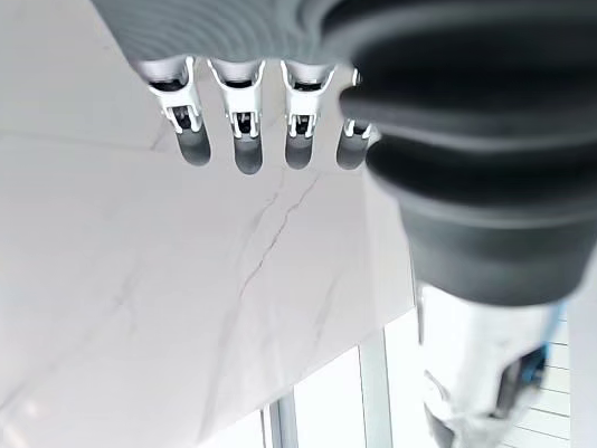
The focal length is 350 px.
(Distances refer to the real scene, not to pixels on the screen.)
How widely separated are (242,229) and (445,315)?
3.278 feet

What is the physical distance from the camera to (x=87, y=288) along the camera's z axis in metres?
0.736

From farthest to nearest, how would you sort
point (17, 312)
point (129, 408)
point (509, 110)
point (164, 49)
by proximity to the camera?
point (129, 408)
point (17, 312)
point (164, 49)
point (509, 110)

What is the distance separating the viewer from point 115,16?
0.070 metres

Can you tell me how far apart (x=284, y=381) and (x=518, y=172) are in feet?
4.042

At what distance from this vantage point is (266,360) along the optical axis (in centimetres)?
109.3

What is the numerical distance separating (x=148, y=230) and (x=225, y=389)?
49.8 cm

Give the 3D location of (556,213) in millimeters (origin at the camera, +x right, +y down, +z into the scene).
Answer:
(34, -1, 46)

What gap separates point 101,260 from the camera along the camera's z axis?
0.757 metres

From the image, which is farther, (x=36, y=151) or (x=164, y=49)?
(x=36, y=151)

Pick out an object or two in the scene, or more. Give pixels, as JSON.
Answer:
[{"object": "marble wall", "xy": [101, 283]}]

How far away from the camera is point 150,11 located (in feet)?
0.216

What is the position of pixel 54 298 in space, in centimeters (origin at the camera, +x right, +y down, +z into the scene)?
(-49.4, 15.2, 69.5)

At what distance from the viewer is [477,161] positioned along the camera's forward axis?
4.9 centimetres

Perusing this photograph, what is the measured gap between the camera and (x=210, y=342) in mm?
941

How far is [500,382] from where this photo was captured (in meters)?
0.077

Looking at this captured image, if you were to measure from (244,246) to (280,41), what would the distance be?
1.004 meters

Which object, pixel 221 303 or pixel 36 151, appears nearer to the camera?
pixel 36 151
